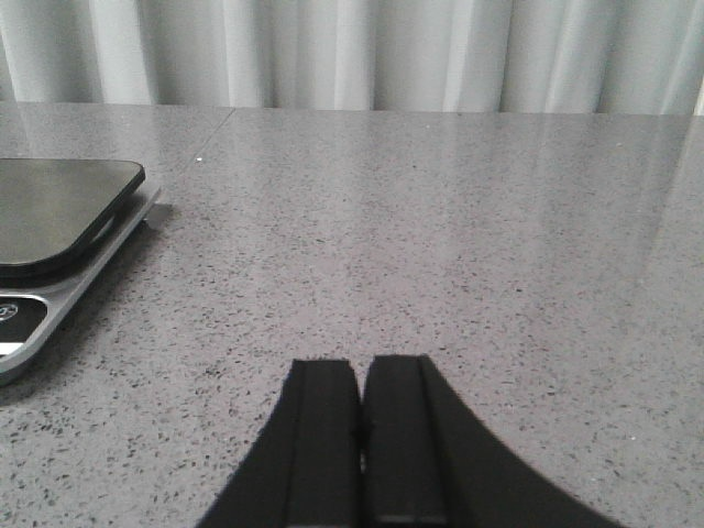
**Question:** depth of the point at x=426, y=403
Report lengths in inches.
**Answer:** 3.6 inches

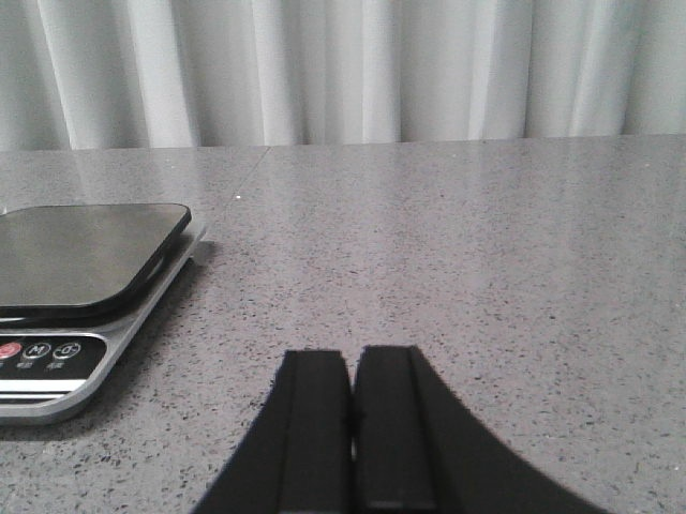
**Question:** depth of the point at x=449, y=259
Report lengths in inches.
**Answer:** 14.8 inches

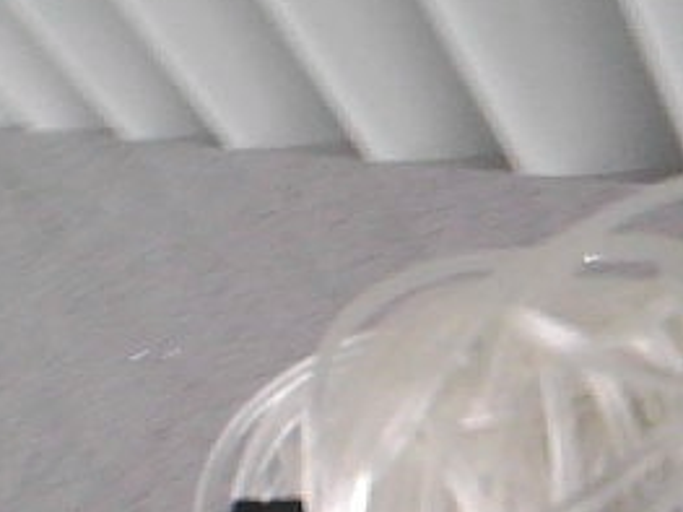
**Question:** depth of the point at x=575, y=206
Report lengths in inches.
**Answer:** 27.2 inches

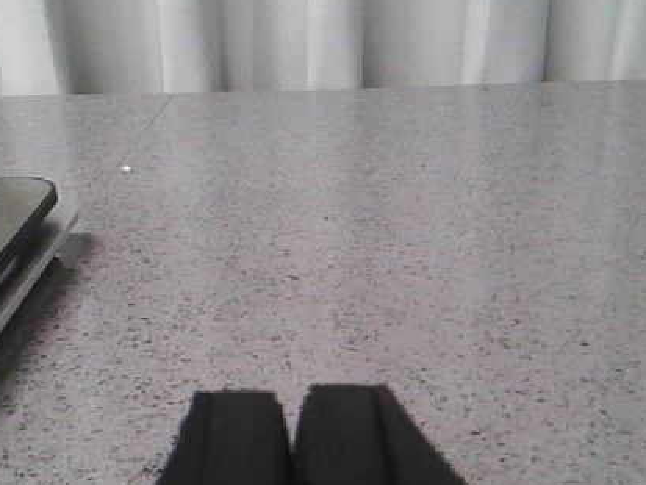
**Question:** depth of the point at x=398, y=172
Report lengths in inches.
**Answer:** 19.3 inches

